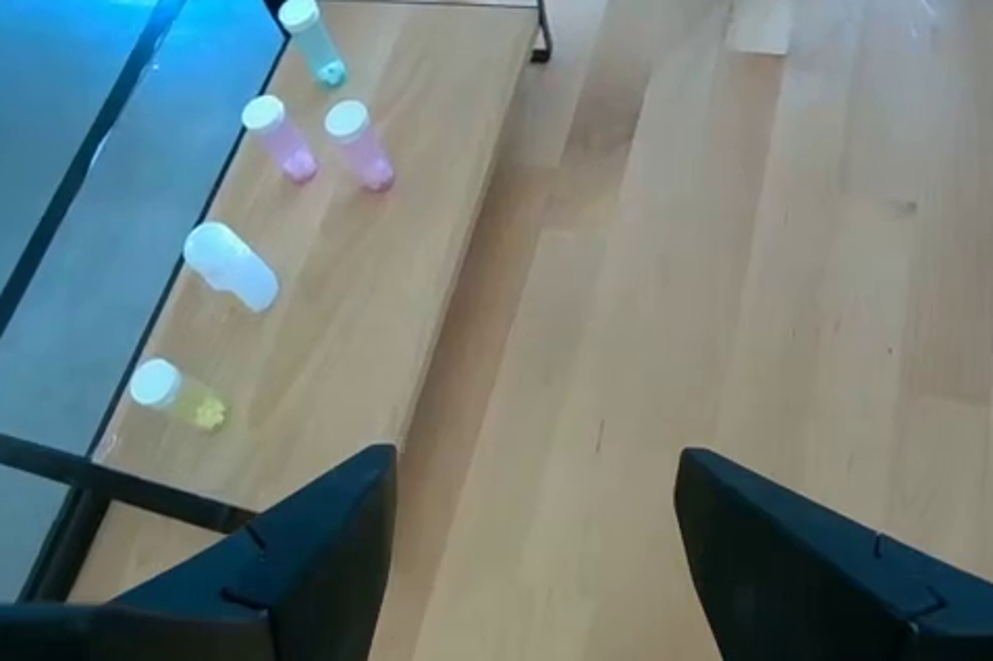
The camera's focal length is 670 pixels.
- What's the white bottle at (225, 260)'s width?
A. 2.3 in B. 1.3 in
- B. 1.3 in
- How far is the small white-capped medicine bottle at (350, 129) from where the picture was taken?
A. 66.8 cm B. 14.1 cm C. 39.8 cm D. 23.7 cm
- C. 39.8 cm
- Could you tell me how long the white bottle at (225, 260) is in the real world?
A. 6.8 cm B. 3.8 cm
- A. 6.8 cm
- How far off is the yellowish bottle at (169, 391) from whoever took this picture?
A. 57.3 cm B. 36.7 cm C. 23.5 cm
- B. 36.7 cm
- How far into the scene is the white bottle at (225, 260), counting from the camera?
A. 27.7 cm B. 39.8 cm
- B. 39.8 cm
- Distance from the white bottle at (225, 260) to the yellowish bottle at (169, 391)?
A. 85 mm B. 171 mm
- A. 85 mm
